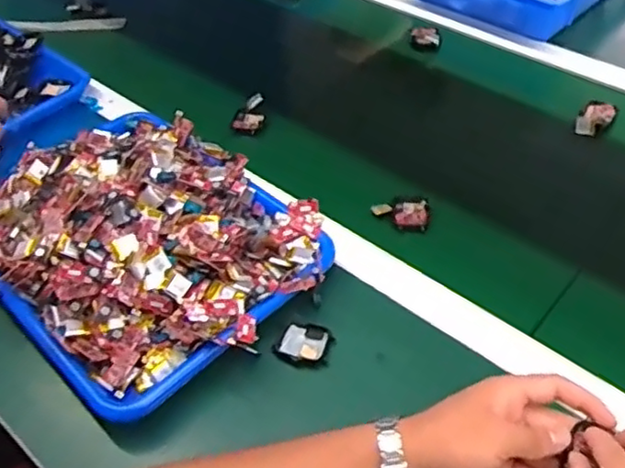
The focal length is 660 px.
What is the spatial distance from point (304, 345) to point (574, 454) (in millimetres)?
227

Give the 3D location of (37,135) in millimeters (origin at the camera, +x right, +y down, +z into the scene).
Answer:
(-325, -117, 776)

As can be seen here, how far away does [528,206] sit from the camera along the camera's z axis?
2.576ft

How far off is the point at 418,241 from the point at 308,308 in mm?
140

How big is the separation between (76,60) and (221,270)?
1.473ft

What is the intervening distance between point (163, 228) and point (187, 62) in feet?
1.224

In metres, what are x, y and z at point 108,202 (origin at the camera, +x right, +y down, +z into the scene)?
(-0.176, -0.027, 0.569)

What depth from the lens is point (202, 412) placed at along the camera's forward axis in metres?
0.533

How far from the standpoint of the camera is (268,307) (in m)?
0.552

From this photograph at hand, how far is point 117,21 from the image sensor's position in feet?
3.107

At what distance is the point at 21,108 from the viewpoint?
79.3 centimetres

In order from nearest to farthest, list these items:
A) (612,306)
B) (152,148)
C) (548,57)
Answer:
(612,306), (152,148), (548,57)

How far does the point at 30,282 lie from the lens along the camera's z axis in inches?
22.09

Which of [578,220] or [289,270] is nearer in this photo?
[289,270]

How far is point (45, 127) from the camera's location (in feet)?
2.561

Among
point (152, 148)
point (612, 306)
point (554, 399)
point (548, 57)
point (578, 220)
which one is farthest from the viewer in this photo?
point (548, 57)

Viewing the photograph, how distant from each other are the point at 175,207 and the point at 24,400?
220mm

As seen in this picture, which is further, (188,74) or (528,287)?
(188,74)

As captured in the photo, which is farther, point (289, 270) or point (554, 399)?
point (289, 270)

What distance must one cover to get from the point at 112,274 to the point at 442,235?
308mm

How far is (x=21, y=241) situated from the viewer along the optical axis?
0.591 m

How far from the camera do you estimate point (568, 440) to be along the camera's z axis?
1.409ft

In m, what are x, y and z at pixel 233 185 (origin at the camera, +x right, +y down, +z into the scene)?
(-0.074, -0.045, 0.618)
